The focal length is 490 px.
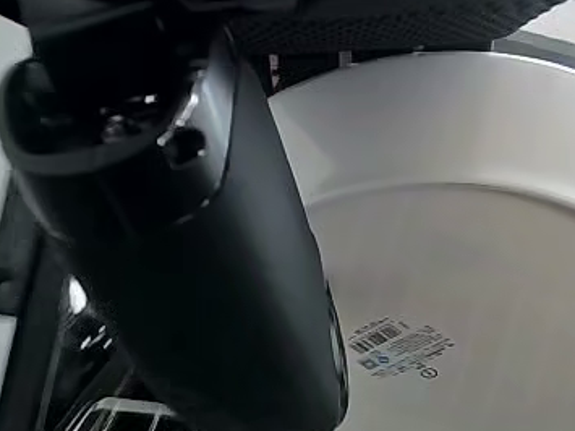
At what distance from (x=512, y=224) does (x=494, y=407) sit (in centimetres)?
7.6

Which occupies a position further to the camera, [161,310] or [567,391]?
[567,391]

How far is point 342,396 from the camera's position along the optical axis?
92 millimetres

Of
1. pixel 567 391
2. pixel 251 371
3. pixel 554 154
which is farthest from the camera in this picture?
pixel 567 391

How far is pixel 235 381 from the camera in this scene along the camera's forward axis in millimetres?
72

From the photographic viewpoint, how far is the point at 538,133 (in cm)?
9.5

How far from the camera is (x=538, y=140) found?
95mm

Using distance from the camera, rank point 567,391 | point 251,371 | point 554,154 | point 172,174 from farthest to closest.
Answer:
point 567,391, point 554,154, point 251,371, point 172,174

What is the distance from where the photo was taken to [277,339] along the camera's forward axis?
71mm

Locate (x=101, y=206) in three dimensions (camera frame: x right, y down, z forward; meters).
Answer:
(-0.019, -0.001, 0.053)

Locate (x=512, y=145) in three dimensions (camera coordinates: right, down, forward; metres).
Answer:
(0.046, -0.014, 0.094)

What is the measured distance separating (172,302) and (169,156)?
0.065 feet

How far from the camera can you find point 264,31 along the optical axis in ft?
0.245

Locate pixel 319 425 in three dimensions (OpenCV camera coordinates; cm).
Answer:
(0.6, 3.7, 8.8)

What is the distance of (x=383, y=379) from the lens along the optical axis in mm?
143

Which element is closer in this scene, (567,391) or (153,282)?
(153,282)

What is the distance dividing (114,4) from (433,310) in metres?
0.101

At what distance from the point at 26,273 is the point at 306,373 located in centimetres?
19.4

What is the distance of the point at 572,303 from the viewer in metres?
0.114

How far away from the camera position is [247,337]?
0.222 feet

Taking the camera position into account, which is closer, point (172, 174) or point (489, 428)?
point (172, 174)

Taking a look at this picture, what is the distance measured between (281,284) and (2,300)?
20.7cm
